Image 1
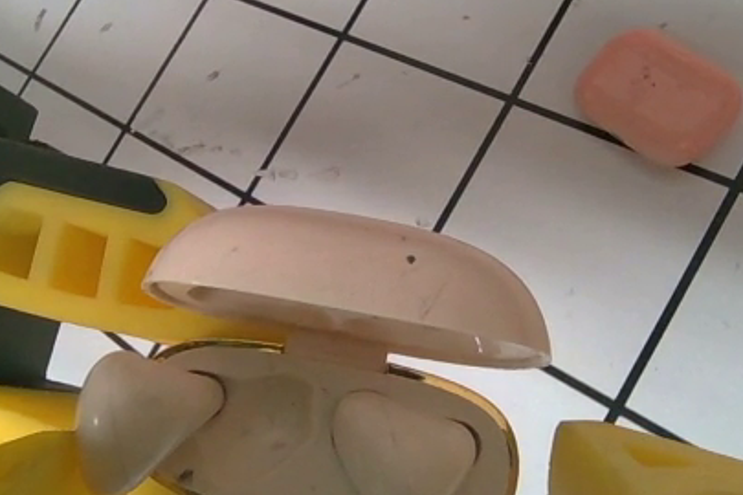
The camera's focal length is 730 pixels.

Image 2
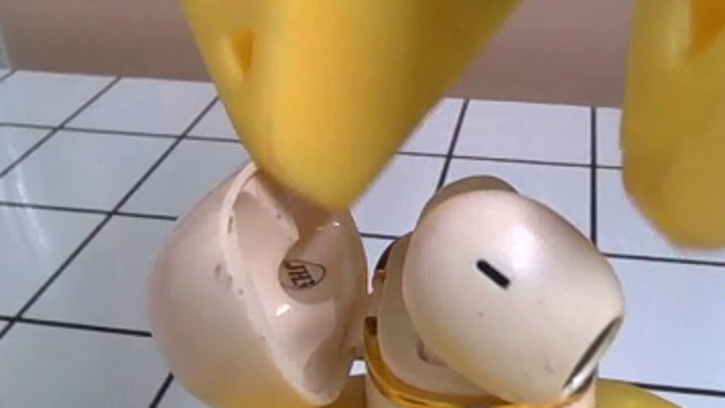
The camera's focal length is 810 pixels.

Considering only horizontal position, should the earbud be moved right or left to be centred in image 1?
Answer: right
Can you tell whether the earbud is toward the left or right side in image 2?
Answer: right
